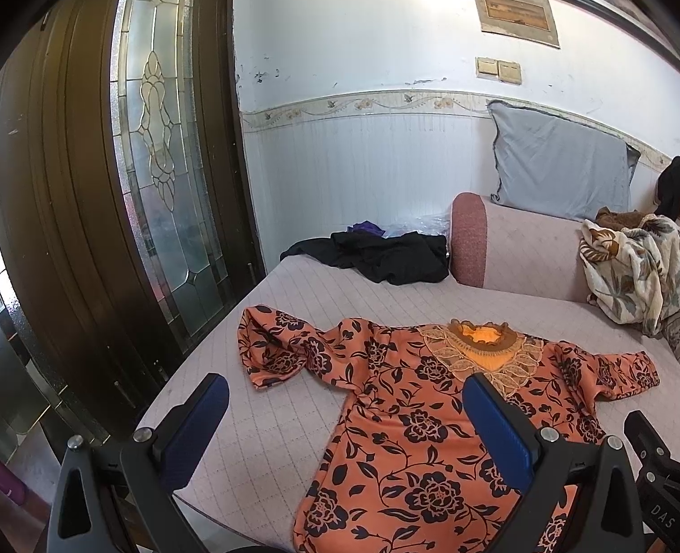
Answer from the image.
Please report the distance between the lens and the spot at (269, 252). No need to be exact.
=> 51 inches.
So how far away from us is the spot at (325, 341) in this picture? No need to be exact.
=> 18 inches.
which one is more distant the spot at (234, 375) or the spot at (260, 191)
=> The spot at (260, 191).
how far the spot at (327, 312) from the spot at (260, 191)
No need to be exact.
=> 31 inches.
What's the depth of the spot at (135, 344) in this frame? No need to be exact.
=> 25 inches.
